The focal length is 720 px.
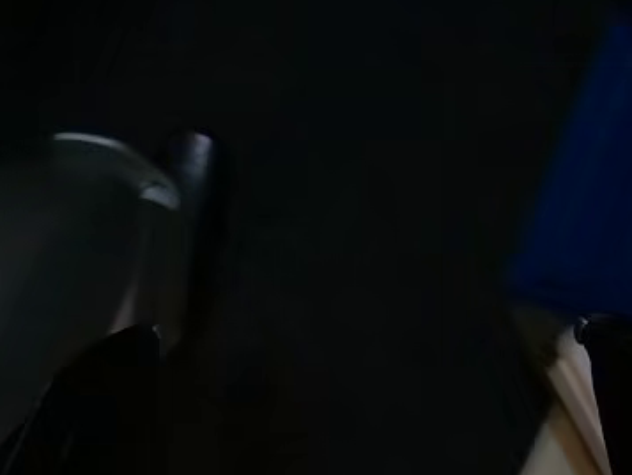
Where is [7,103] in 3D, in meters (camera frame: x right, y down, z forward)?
(-0.251, -0.109, 0.576)

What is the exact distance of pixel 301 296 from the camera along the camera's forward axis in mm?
609

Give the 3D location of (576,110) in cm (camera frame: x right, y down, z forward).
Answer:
(20.5, -10.0, 56.2)

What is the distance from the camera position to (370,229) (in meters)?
0.59

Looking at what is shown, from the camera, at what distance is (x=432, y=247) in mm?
589

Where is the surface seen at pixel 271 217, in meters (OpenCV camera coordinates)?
(-0.037, -0.017, 0.598)

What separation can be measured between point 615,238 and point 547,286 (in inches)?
2.53

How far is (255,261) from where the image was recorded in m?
0.60

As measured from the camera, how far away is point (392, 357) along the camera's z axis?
1.997 ft

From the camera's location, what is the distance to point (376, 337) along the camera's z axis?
608mm

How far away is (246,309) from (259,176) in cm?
11.4

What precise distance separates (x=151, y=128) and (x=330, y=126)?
0.14 metres

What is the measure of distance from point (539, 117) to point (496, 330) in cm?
17.5

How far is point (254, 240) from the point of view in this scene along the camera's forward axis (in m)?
0.60

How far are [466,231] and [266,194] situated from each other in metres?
0.17

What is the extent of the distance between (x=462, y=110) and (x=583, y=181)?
11.0cm

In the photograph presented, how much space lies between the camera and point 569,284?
577mm

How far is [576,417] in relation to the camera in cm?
55.5
